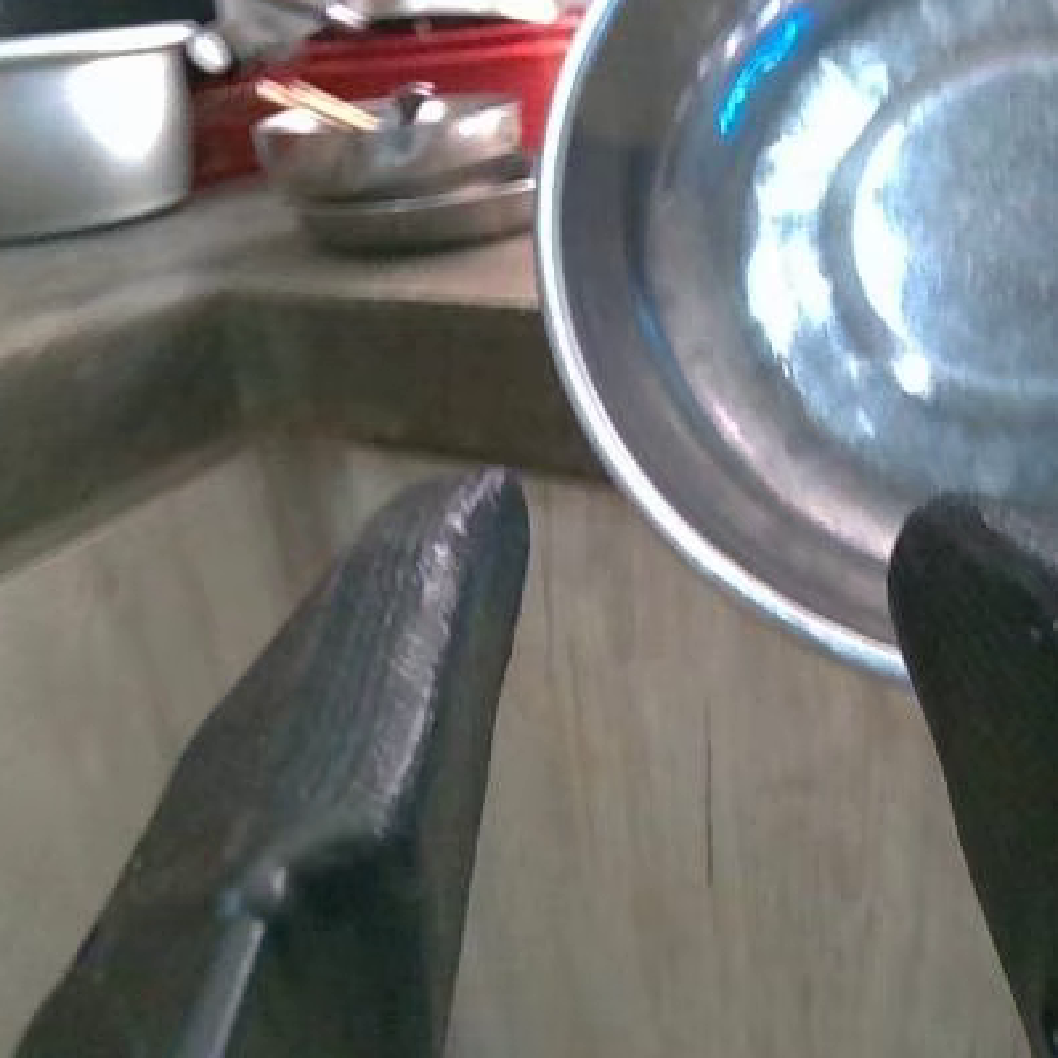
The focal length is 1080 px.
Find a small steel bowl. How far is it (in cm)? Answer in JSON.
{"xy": [436, 141], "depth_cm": 56.6}
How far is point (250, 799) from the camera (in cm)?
5.8
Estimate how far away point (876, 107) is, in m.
0.180
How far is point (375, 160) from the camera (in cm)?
55.9
